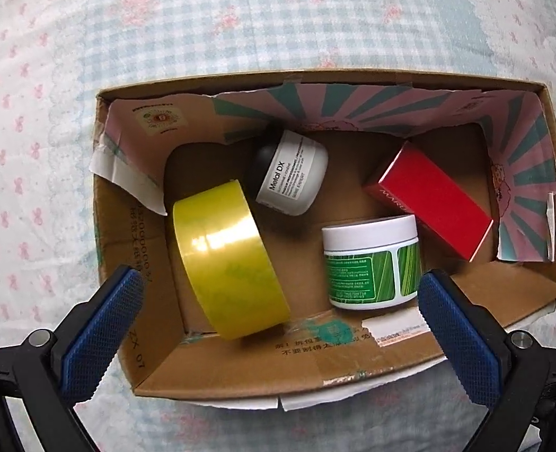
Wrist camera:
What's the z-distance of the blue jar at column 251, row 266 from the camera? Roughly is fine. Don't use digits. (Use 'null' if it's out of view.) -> null
Locate the open cardboard box with one point. (Use 'null' if it's out of view.) -> column 388, row 361
Could you check if the point at column 301, row 383 is closer to the camera than 300 millimetres? -> Yes
I want to know how far the point at column 156, row 202 is from the camera. Roughly is fine. Don't use digits. -> Two hundred twenty-three millimetres
Looking at this photo, what's the depth of the white-lidded green jar? Roughly is fine. Don't use digits. (Use 'null' if it's out of view.) -> Two hundred sixteen millimetres
Give the pixel coordinates of a red carton. (Use 'null' if it's out of view.) -> column 430, row 199
Give the pixel coordinates of a yellow tape roll. (Use 'null' if it's out of view.) -> column 229, row 260
